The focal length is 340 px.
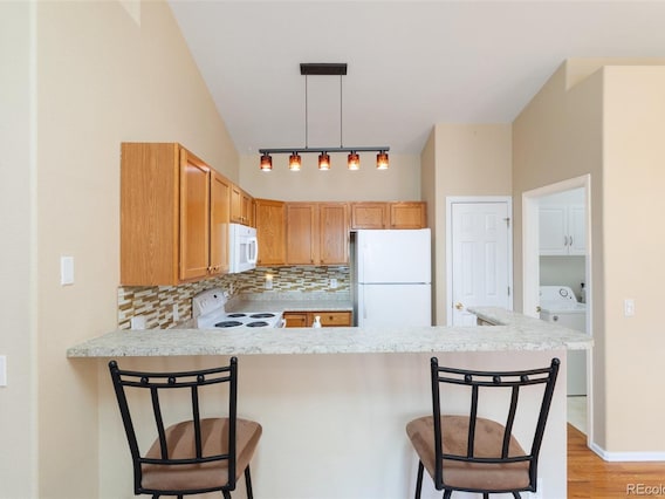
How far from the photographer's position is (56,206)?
137 cm

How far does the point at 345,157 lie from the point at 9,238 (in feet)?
11.9

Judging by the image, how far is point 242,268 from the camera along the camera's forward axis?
297 cm

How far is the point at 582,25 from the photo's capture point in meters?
2.63

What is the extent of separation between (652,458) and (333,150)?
3.26 metres

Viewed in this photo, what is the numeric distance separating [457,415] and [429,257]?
216 centimetres

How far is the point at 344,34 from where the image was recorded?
271cm

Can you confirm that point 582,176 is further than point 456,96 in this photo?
No

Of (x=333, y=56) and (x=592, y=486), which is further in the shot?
(x=333, y=56)

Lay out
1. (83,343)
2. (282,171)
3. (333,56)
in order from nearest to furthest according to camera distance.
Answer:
1. (83,343)
2. (333,56)
3. (282,171)

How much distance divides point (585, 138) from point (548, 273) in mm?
2174

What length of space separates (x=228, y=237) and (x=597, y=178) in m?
2.84

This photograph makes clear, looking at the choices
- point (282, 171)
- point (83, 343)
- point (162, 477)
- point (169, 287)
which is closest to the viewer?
point (162, 477)

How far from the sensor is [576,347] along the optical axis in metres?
1.43

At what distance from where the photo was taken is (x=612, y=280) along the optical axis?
248 cm

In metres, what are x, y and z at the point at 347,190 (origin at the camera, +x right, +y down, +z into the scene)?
(0.19, -0.78, 4.48)

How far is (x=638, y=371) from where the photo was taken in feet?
8.08

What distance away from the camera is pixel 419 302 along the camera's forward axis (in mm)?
3637

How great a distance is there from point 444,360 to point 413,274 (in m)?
2.02

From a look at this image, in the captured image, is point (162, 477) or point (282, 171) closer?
point (162, 477)

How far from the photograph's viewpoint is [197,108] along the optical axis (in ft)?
9.79

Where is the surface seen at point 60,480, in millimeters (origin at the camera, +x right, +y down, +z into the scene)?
(-1112, 943, 1363)

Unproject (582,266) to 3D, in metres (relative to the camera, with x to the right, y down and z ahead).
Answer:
(3.17, 0.21, 4.34)
